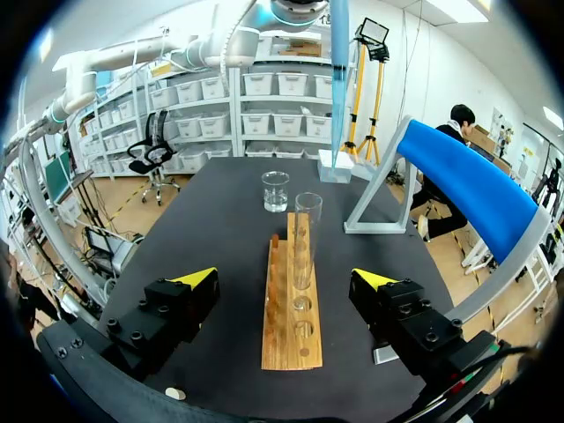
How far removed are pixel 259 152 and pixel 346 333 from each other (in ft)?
6.453

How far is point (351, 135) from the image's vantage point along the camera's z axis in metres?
1.654

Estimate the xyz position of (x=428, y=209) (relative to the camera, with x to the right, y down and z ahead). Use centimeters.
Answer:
(136.8, 3.3, 139.4)

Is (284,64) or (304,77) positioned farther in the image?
(284,64)

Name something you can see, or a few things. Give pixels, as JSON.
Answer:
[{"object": "beaker", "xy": [275, 189]}]

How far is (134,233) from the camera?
1.330 meters

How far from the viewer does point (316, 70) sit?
1.713 m

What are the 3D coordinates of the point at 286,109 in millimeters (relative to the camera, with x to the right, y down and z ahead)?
(14, -1100, 1934)

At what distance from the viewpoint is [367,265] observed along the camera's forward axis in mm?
325

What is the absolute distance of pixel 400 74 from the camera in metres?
1.604

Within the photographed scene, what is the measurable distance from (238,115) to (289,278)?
183.7 centimetres

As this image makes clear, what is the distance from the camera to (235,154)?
1.958 m

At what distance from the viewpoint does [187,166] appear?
200.4 centimetres

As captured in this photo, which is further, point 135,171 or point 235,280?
point 135,171

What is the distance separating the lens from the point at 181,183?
203.9 centimetres

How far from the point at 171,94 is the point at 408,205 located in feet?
7.589

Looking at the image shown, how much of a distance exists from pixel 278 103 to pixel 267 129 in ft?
1.448

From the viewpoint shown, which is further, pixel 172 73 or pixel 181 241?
pixel 172 73
